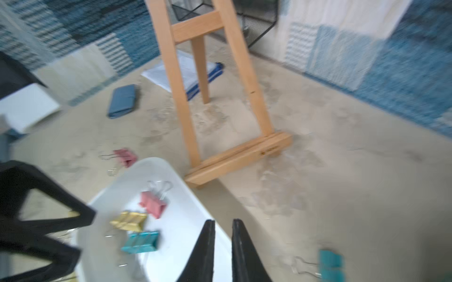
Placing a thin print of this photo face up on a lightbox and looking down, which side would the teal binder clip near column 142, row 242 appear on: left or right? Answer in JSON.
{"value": "left"}
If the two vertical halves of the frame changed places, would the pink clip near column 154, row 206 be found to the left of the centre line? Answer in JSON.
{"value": "no"}
